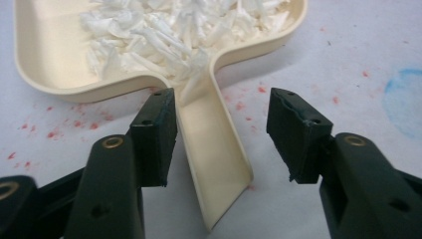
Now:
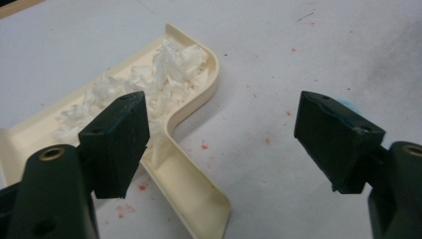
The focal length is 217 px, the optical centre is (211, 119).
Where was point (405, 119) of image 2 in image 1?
out of view
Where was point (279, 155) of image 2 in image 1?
[345, 119]
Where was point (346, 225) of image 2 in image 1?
hidden
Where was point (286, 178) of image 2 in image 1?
hidden
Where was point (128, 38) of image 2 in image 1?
out of view
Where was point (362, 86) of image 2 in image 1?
out of view
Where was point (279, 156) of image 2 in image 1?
[345, 120]
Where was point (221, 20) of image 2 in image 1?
out of view
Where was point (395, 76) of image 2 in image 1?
out of view
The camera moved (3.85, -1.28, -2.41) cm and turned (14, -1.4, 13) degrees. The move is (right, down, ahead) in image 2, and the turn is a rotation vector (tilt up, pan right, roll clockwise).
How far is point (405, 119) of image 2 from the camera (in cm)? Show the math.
Same point in image 1: out of view, so can't triangulate
Depth by eye ≈ 15.3 cm
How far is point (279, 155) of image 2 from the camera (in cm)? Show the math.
Same point in image 1: (345, 119)
Lens distortion: small
Corrected for the turn = (345, 119) rotated by (-14, 1.4, -13) degrees = (357, 141)
Parallax in x = 357 − 279 = 78 px
Pixels from centre = 357 − 211 = 146 px
Depth = (focal length × move right − pixels from centre × move ahead) ÷ parallax = (217 × 3.85 − 146 × (-2.41)) ÷ 78 = (835.45 − (-351.86)) ÷ 78 = 1187.31 ÷ 78 = 15.2 cm
